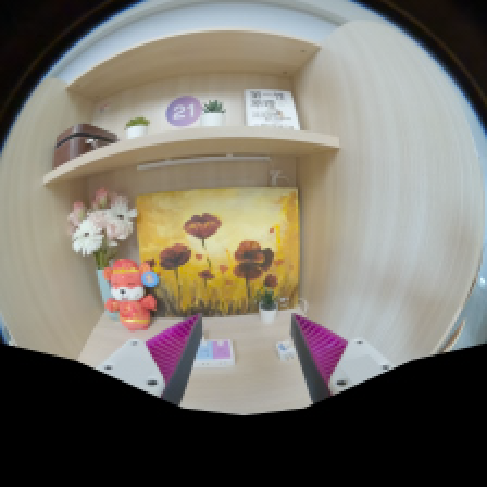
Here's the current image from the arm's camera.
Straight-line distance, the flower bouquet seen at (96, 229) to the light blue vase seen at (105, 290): 8 in.
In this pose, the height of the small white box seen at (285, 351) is 1 in.
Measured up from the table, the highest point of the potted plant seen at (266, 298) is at 5 in.
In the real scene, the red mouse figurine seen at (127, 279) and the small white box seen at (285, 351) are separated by 19 in, point to point.
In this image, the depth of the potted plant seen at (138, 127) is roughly 13 in.
